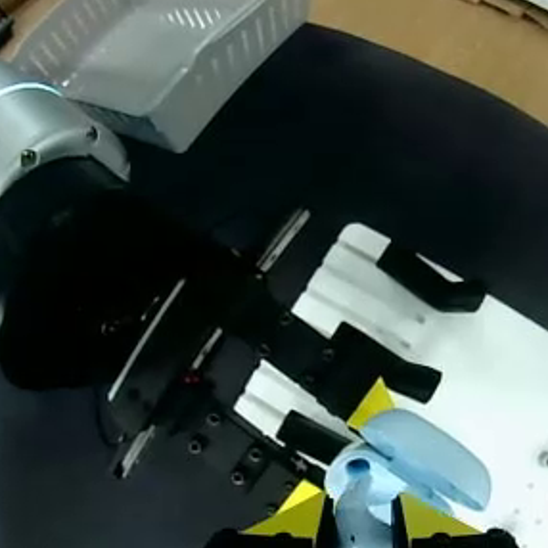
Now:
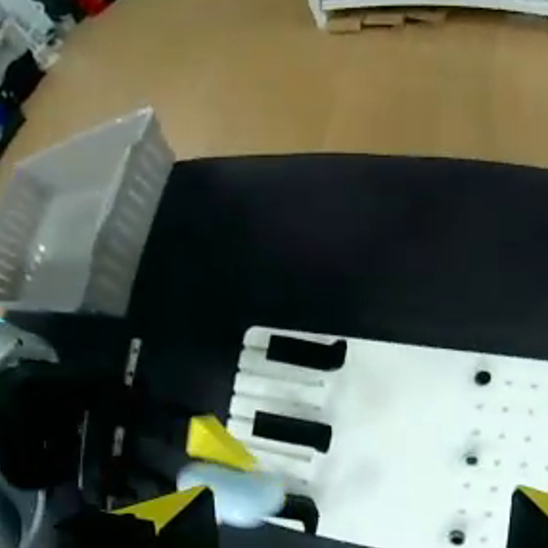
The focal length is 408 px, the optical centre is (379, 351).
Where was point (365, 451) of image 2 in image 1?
[443, 414]
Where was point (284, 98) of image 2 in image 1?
[378, 31]
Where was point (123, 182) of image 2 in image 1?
[259, 7]
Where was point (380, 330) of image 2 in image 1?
[497, 290]
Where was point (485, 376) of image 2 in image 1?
out of view
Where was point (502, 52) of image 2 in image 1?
out of view
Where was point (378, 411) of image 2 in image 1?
[473, 375]
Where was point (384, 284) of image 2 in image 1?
[516, 246]
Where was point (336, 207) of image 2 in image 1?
[486, 147]
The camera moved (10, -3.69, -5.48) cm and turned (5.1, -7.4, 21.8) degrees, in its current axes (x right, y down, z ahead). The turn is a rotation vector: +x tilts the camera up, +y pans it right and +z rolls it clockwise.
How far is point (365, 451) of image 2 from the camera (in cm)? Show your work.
Same point in image 1: (443, 414)
Lens distortion: small
With the camera's turn undone = (443, 414) rotated by (-5.1, 7.4, -21.8) degrees = (526, 414)
Parallax in x = 526 - 365 = 161 px
Pixels from centre = 526 - 379 = 147 px
Depth = (focal length * move right - pixels from centre * move ahead) / parallax = (408 * 10 - 147 * (-5.48)) / 161 = (4080 - (-805.56)) / 161 = 4885.56 / 161 = 30.3 cm
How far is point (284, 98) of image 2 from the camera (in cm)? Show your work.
Same point in image 1: (378, 31)
Lens distortion: too large to triangulate
Depth: about 136.1 cm
